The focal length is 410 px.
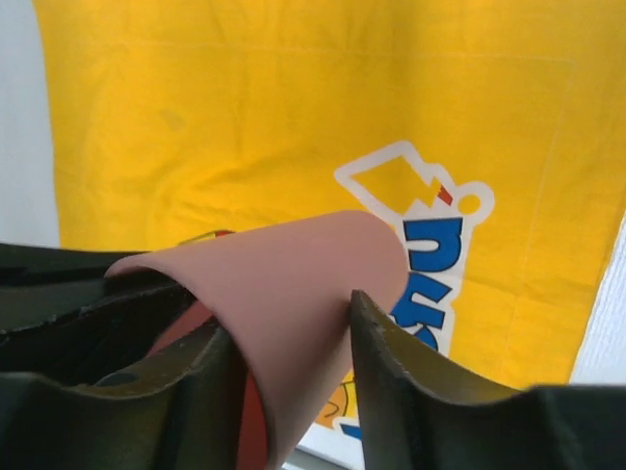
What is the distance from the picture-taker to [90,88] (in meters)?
0.42

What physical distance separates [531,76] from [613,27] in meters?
0.05

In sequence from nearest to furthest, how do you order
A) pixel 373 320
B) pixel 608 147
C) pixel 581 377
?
pixel 373 320 < pixel 608 147 < pixel 581 377

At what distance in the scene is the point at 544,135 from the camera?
0.27m

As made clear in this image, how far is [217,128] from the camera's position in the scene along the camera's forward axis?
0.37 metres

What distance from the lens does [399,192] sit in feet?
1.04

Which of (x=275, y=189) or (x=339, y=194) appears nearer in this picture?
(x=339, y=194)

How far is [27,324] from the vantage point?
0.345ft

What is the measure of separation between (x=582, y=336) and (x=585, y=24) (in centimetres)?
20.8

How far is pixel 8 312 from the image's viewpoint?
10.5 centimetres

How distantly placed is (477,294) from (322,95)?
0.648ft

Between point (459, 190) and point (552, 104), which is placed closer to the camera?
point (552, 104)

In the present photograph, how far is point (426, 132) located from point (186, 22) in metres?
0.23

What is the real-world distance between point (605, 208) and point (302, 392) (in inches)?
10.08

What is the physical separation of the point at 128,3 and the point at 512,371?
1.520 ft

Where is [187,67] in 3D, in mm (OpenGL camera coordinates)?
(-113, 151, -367)

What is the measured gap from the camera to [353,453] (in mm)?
400

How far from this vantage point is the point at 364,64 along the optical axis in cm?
30.7

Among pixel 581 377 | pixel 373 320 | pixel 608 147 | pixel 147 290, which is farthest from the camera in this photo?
pixel 581 377

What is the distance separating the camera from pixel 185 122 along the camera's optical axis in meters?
0.38

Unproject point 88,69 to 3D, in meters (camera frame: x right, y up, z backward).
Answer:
(-0.229, 0.169, -0.413)

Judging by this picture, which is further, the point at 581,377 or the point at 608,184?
the point at 581,377

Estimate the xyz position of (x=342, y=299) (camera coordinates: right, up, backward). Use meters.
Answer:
(0.010, -0.023, -0.142)
